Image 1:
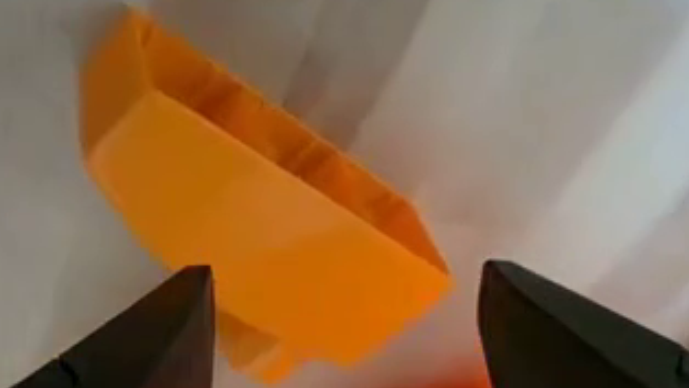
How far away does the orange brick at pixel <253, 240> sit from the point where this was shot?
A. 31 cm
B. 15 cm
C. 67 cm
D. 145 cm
B
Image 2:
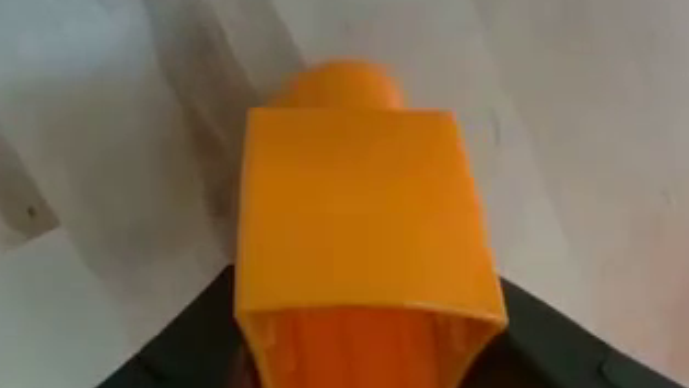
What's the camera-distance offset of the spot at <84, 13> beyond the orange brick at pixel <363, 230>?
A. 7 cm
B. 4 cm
B
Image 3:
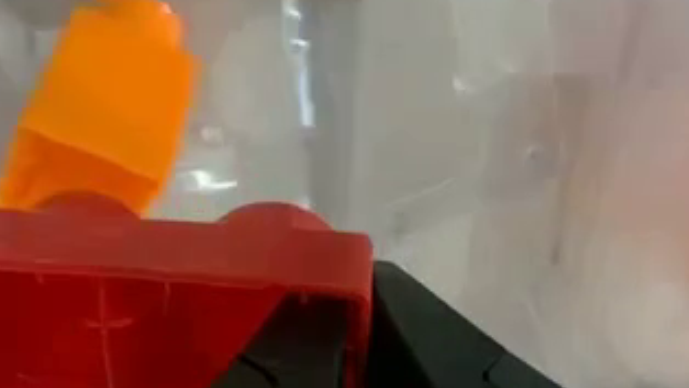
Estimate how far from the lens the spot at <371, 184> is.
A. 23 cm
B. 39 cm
A
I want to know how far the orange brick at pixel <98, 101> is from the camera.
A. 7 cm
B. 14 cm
B
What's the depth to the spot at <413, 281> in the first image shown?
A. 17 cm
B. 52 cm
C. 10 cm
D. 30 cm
A
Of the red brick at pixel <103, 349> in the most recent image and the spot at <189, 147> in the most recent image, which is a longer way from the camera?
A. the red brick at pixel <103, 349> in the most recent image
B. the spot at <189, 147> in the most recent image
B
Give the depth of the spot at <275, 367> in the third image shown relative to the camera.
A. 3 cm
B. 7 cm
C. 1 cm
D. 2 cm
B
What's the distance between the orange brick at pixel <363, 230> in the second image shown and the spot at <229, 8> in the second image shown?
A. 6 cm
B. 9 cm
A
